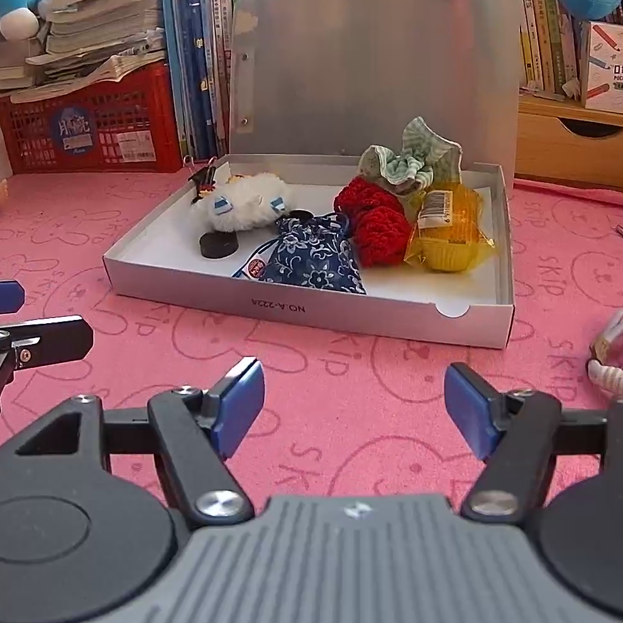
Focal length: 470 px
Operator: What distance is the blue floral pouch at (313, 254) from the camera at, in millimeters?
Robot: Approx. 317 mm
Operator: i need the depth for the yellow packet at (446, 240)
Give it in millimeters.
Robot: Approx. 323 mm
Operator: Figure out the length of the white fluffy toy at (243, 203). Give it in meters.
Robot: Approx. 0.084 m
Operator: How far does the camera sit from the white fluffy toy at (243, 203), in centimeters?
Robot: Approx. 37.4 cm
